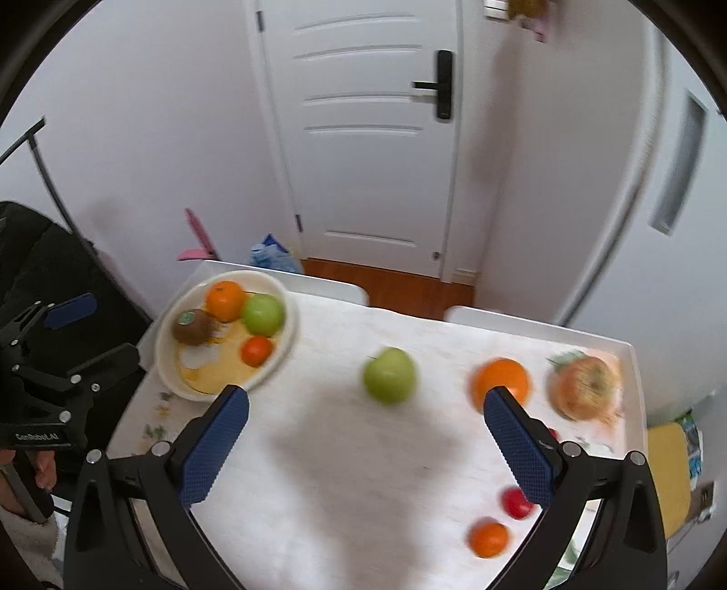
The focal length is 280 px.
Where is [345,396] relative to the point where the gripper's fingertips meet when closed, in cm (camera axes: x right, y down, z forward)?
(-2.1, 5.5, 15.4)

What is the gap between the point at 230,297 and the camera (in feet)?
1.076

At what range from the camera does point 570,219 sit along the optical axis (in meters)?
0.327

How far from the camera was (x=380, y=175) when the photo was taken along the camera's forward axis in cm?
107.4

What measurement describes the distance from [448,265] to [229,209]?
3.391 ft

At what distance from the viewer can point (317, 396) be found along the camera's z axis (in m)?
0.284

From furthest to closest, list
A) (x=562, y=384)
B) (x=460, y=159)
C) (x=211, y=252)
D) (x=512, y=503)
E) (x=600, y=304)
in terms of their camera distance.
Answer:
(x=460, y=159)
(x=211, y=252)
(x=600, y=304)
(x=562, y=384)
(x=512, y=503)

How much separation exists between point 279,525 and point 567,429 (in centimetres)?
31.5

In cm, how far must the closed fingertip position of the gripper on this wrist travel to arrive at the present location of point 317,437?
16.2

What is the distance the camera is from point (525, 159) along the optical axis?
57.4 centimetres

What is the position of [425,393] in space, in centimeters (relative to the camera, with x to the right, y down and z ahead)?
(6.4, 8.8, 28.0)

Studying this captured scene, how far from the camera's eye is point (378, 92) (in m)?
0.795

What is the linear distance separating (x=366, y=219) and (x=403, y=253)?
0.834 feet

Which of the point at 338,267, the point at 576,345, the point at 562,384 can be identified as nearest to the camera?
the point at 562,384

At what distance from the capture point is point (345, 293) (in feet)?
1.144

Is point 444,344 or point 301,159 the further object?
point 301,159

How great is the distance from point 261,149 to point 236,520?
50.09 inches

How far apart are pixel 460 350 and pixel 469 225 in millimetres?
979

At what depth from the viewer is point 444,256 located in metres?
1.296

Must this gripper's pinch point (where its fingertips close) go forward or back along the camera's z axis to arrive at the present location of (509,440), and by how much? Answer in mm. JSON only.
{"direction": "back", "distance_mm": 47}

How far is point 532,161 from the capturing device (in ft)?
1.692

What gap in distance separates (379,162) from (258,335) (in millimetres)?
971

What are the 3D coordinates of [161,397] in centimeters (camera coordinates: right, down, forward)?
(-26.1, 11.4, 27.8)

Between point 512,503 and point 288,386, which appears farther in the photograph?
point 288,386

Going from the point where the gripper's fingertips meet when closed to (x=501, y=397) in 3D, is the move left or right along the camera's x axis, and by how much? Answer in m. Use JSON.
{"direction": "right", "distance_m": 0.051}

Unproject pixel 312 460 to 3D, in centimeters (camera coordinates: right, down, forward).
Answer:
(-5.0, 14.6, 23.9)

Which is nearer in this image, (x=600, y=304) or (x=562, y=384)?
(x=562, y=384)
